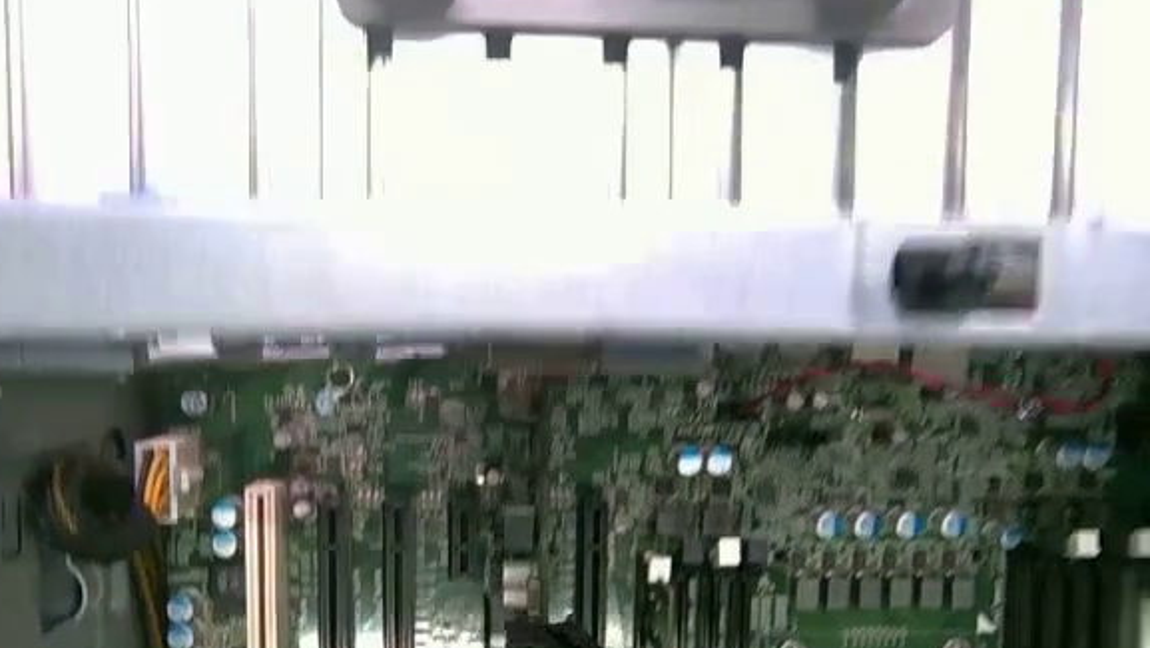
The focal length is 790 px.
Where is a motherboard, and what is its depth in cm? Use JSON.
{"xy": [714, 529], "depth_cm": 25.0}
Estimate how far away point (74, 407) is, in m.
0.21
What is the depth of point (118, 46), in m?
0.26
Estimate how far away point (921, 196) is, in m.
0.27
